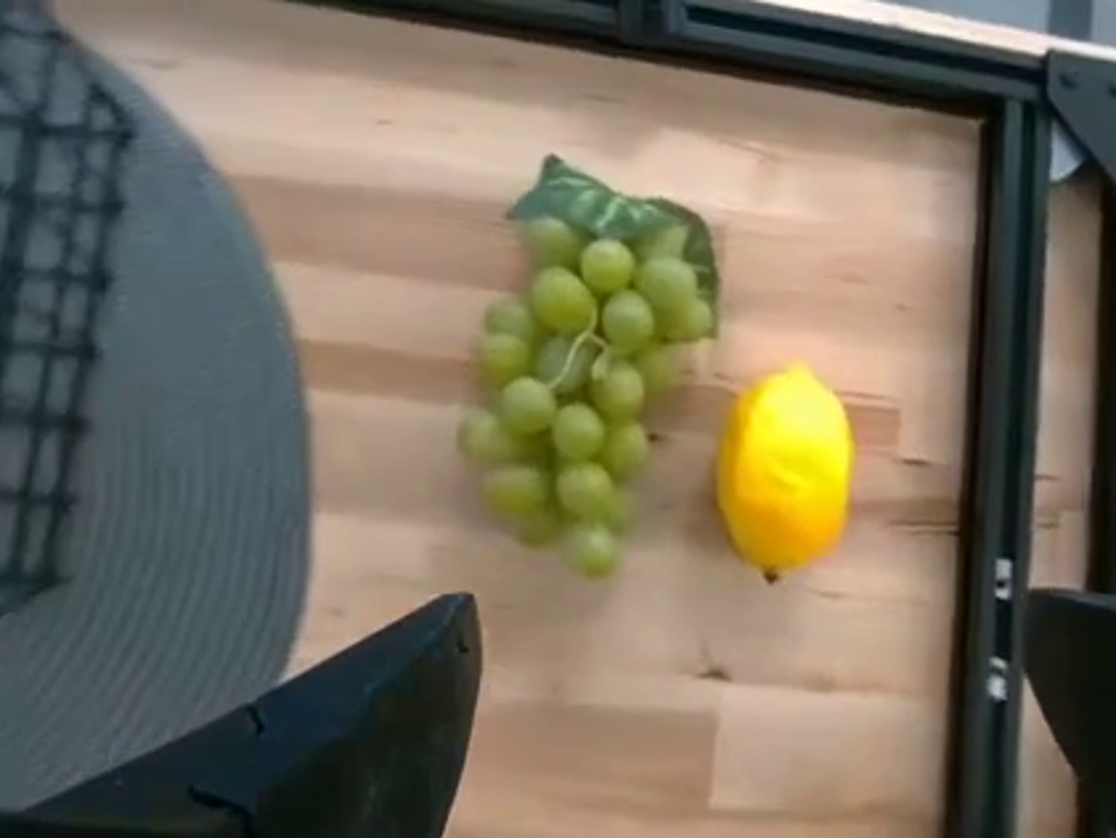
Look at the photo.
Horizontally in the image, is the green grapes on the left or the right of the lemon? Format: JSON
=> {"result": "left"}
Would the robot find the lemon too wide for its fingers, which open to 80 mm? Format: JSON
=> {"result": false}
